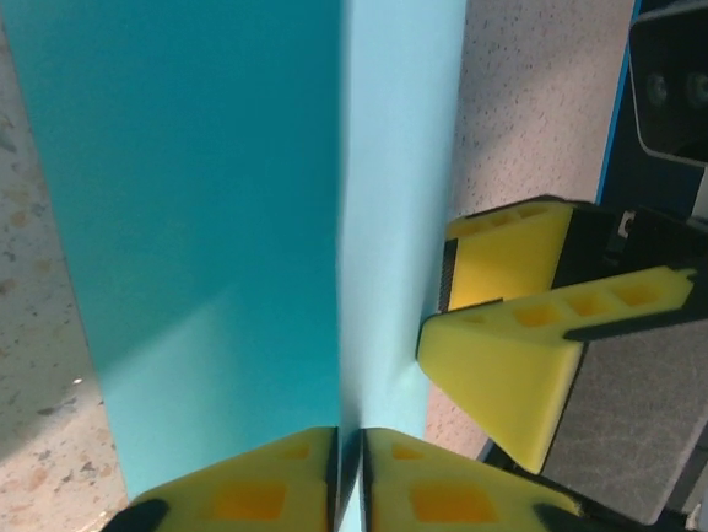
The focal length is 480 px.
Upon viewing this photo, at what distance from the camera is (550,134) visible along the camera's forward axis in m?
0.32

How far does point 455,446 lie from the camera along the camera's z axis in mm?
319

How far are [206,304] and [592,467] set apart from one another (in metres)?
0.10

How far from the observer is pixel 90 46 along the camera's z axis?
0.07m

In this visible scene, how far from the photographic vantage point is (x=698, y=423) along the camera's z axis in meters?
0.11

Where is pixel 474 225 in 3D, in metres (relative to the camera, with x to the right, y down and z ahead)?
(0.043, -0.015, 0.173)

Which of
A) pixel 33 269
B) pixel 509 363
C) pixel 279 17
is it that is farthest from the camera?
pixel 509 363

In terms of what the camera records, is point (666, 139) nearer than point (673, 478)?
No

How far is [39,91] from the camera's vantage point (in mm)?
71

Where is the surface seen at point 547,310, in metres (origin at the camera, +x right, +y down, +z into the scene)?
(0.047, 0.011, 0.116)

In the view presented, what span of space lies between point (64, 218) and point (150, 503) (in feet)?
0.16

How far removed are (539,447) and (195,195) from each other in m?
0.09

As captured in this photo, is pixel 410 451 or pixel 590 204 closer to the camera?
pixel 410 451

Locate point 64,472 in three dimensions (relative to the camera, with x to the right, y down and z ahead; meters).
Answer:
(-0.058, 0.041, 0.092)

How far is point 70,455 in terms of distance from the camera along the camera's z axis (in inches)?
3.65

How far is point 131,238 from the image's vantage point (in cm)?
7.8

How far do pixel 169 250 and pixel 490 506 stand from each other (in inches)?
2.39

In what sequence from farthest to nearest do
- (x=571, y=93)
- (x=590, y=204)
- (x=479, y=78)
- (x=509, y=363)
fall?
(x=571, y=93)
(x=479, y=78)
(x=590, y=204)
(x=509, y=363)

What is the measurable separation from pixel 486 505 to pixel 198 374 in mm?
54

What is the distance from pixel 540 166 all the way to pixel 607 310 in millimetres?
233

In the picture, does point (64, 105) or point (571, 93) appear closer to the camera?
point (64, 105)

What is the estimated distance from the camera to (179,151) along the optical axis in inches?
2.75

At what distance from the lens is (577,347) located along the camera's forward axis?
10.0cm
